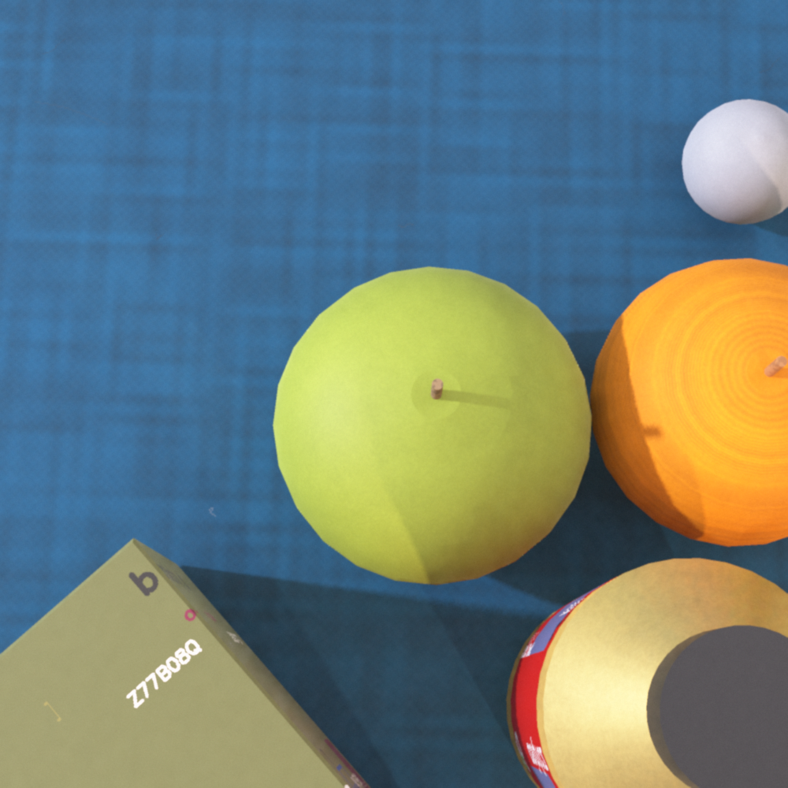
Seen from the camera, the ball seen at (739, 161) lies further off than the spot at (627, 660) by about 106mm.
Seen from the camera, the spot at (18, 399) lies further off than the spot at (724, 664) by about 148mm.
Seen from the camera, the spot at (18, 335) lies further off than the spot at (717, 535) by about 52mm.
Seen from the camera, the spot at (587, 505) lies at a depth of 378mm.
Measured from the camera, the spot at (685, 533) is 344mm away.
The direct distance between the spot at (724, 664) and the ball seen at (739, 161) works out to 172mm.
